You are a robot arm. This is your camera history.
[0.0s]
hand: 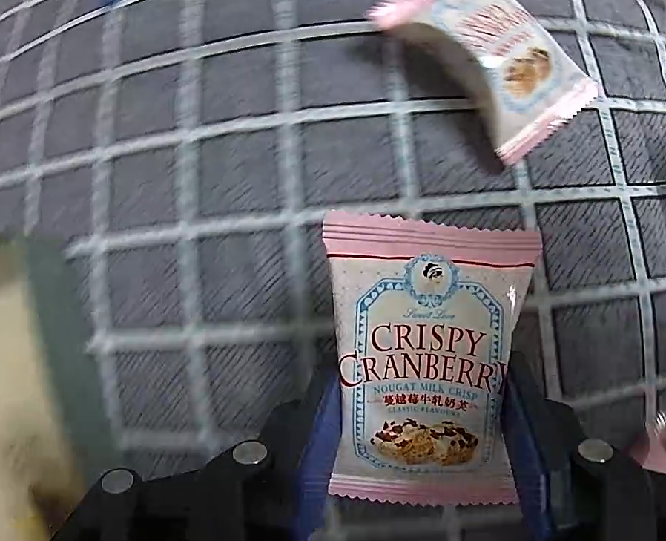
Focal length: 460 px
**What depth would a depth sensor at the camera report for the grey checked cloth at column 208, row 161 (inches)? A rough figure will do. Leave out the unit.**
7

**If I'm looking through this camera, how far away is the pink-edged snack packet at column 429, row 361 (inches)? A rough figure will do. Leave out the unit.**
4

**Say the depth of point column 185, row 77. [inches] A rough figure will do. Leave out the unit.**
7

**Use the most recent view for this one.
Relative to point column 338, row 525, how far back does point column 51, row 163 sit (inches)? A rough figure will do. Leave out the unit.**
1

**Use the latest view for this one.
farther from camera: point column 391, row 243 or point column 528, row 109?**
point column 528, row 109

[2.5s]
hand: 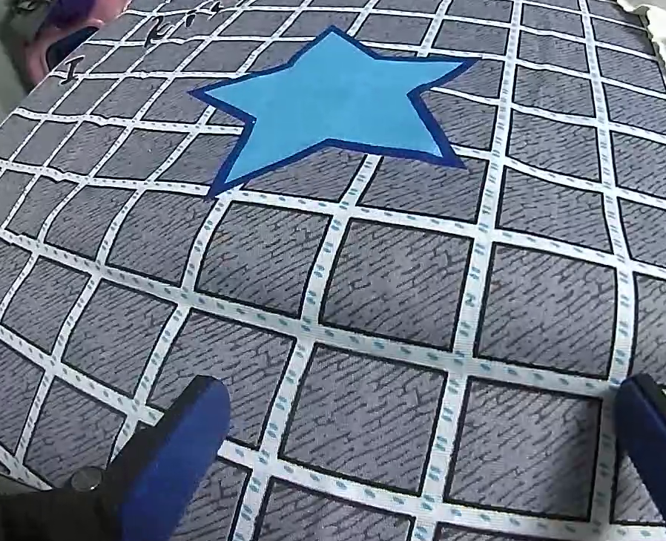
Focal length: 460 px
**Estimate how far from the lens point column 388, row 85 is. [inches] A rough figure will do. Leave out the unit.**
8

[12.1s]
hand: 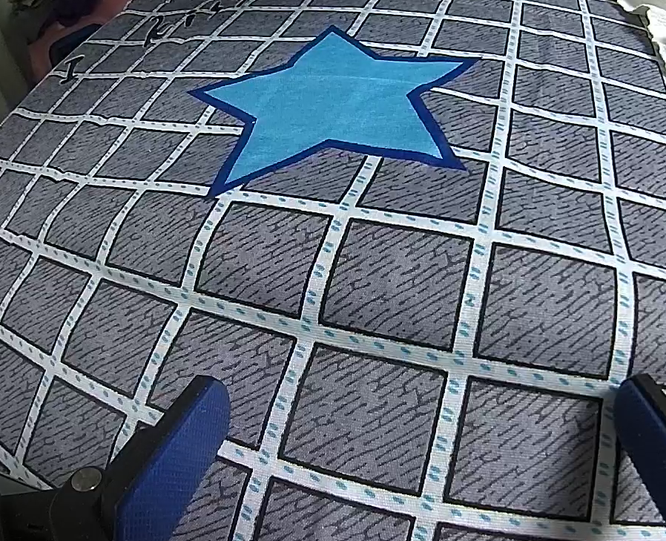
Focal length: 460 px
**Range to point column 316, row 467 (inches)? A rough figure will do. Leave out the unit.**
5

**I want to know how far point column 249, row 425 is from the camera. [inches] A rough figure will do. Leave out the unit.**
5

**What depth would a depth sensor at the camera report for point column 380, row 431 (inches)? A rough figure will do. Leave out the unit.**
5

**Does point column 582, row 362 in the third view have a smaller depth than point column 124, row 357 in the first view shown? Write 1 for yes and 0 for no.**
1

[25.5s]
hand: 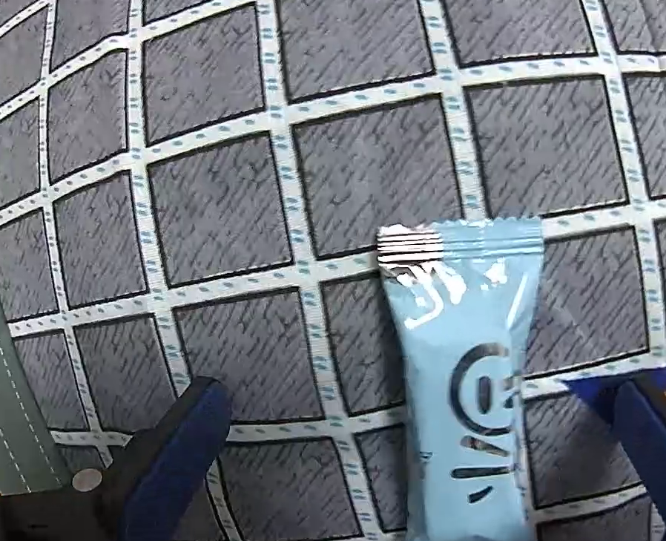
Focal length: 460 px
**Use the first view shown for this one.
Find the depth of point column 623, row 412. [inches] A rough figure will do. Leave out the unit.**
6

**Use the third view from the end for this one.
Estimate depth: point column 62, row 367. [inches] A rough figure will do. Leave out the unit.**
6

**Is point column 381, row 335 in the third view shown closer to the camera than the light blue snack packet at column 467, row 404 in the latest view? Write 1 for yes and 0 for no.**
0

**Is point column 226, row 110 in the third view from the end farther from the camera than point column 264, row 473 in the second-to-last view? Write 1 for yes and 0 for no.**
1

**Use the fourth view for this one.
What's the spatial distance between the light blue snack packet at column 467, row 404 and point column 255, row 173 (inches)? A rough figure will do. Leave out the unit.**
3

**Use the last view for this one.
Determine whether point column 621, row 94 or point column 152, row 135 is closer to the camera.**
point column 621, row 94

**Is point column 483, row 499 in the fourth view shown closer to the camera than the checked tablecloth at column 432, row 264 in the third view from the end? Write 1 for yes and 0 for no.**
1

